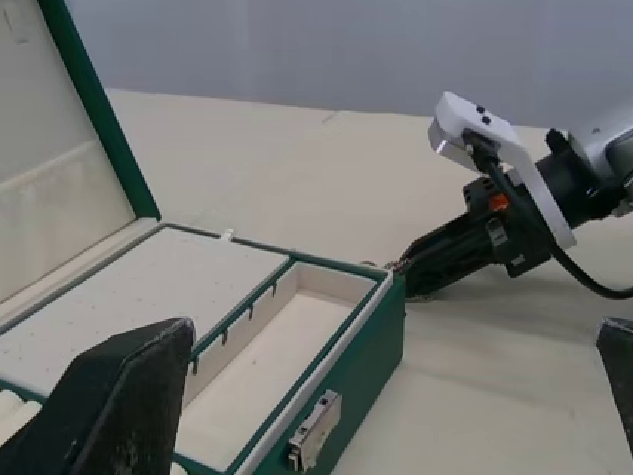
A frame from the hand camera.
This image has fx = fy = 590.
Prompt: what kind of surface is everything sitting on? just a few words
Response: a plain cream-coloured surface

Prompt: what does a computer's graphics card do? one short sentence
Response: it handles the work of drawing images for the screen.

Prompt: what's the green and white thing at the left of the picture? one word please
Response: case

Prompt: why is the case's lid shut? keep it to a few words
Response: it isn't, the lid is open

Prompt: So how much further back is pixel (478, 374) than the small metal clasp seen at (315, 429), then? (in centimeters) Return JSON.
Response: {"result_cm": 9.8}

